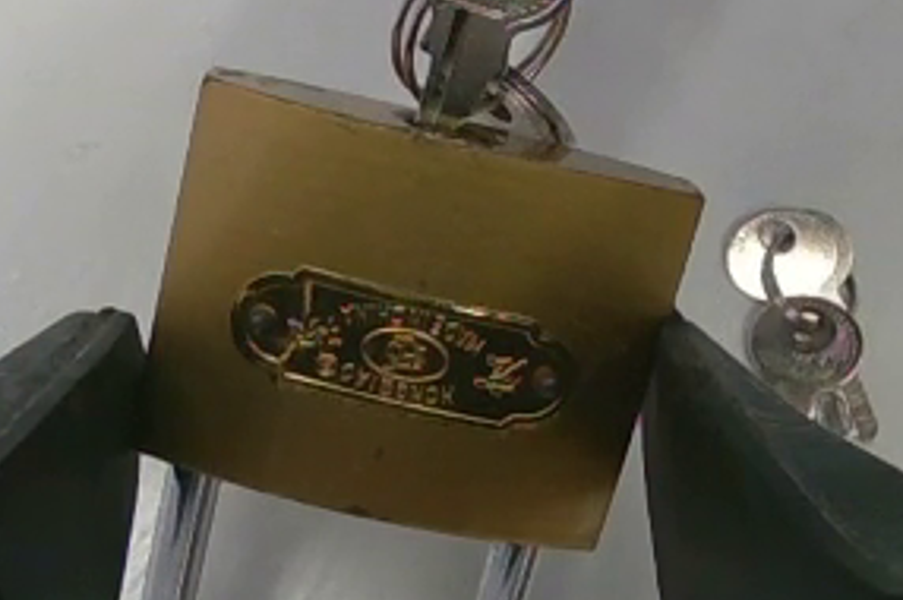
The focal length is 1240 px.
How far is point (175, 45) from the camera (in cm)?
23.7
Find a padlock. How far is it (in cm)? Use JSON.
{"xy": [405, 330], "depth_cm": 13.8}
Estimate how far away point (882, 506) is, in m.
0.088
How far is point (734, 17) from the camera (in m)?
0.246
